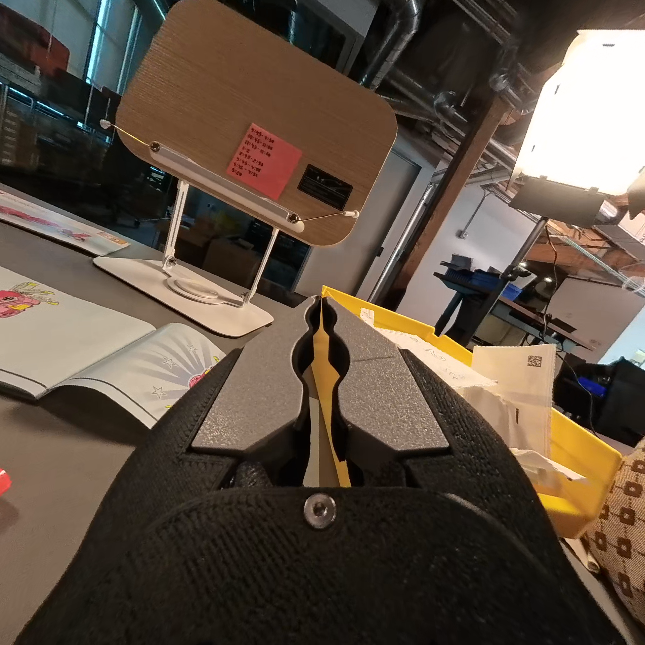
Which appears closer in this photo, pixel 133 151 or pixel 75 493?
pixel 75 493

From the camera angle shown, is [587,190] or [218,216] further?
[218,216]

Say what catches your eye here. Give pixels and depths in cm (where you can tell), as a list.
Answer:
- wooden stand (254, 139): 36.9 cm
- open booklet (104, 356)

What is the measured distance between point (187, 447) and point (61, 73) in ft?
15.331

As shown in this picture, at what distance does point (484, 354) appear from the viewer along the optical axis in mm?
319

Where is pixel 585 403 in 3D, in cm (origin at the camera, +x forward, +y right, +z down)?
(243.1, 236.1, 72.9)

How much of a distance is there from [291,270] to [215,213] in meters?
1.707

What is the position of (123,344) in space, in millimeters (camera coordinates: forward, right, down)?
(234, -172, 19)

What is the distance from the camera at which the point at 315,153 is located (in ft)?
1.241

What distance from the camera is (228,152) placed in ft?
1.199

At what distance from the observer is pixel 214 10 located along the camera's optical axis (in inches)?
14.27

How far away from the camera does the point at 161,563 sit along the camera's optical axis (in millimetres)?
44

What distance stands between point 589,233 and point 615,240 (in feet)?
2.692

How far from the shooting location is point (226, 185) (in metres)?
0.349

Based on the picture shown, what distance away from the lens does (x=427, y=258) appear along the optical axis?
15.549ft

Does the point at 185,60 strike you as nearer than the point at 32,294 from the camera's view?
No

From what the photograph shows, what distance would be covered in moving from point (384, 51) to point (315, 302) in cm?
335.1

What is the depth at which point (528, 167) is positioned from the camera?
25.37 inches
